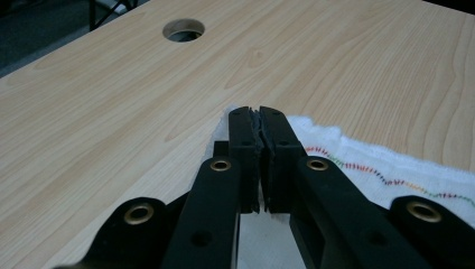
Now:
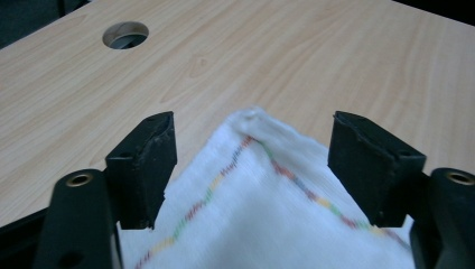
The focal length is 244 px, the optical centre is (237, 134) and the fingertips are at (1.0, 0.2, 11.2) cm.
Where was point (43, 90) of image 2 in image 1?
[114, 75]
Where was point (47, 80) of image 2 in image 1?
[117, 67]
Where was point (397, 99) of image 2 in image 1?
[450, 90]
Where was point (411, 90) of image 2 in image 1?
[463, 82]
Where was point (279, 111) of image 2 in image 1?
[337, 99]
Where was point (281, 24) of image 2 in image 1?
[328, 22]
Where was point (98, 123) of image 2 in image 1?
[168, 105]
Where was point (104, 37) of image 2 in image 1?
[164, 32]
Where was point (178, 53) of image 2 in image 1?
[235, 46]
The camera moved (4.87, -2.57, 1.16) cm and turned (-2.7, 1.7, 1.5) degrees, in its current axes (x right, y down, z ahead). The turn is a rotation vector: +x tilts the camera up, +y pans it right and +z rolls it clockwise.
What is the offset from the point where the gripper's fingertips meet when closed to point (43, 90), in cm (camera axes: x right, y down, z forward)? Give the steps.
Same point in image 1: (114, 75)
Lens distortion: small
With the camera's turn undone = (114, 75) rotated by (2.7, -1.7, -1.5) degrees = (101, 65)
Parallax in x = 101 − 43 = 58 px
Pixels from centre = 101 − 237 = -136 px
Depth = (focal length × move right − pixels from centre × move ahead) ÷ parallax = (244 × 4.87 − (-136) × 1.16) ÷ 58 = (1188.28 − (-157.76)) ÷ 58 = 1346.04 ÷ 58 = 23.2 cm
Right of the camera ≈ -18.7 cm
Down from the camera ≈ -4.3 cm
Offset = (right, down, depth) − fingertips = (-18.7, -4.3, 23.2) − (1.0, 0.2, 11.2) = (-19.7, -4.5, 12.0) cm
Between the fingers? no
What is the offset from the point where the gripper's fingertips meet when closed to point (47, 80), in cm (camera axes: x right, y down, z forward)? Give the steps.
Same point in image 1: (117, 67)
Lens distortion: small
With the camera's turn undone = (117, 67) rotated by (2.7, -1.7, -1.5) degrees = (104, 57)
Parallax in x = 104 − 47 = 57 px
Pixels from centre = 104 − 237 = -133 px
Depth = (focal length × move right − pixels from centre × move ahead) ÷ parallax = (244 × 4.87 − (-133) × 1.16) ÷ 57 = (1188.28 − (-154.28)) ÷ 57 = 1342.56 ÷ 57 = 23.6 cm
Right of the camera ≈ -18.6 cm
Down from the camera ≈ -5.3 cm
Offset = (right, down, depth) − fingertips = (-18.6, -5.3, 23.6) − (1.0, 0.2, 11.2) = (-19.6, -5.5, 12.4) cm
Between the fingers? no
